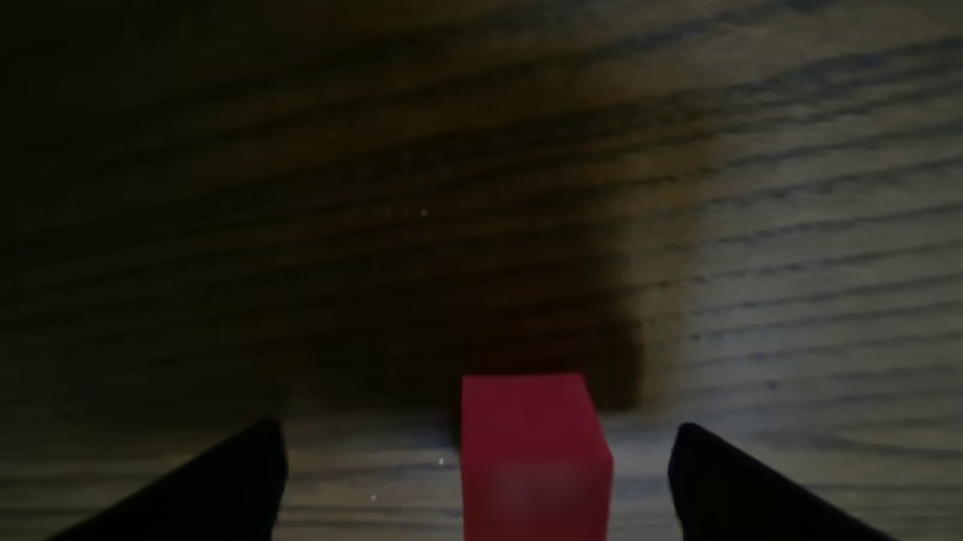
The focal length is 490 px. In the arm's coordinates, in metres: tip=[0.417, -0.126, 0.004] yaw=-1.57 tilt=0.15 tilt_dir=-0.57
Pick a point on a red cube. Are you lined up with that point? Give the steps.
Red cube: at (536, 456)
Spot straight below the gripper: (472, 451)
Error right in the image: about 0.010 m
Error up in the image: about 0.009 m
Image right, in the arm's axes = (cos(yaw), sin(yaw)) = (cos(-1.57), sin(-1.57)) = (0.001, -1.000)
Image up, in the arm's axes = (-sin(yaw), cos(yaw)) = (1.000, 0.001)
Move = error right * image right + error up * image up = 0.010 * (0.001, -1.000) + 0.009 * (1.000, 0.001) = (0.009, -0.010) m
Goal = tip + move = (0.417, -0.126) + (0.009, -0.010) = (0.426, -0.136) m
Length of the move = sqrt(0.009^2 + (-0.010)^2) = 0.013 m
Lined up (within 0.02 m)? 0.013 < 0.02, so yes
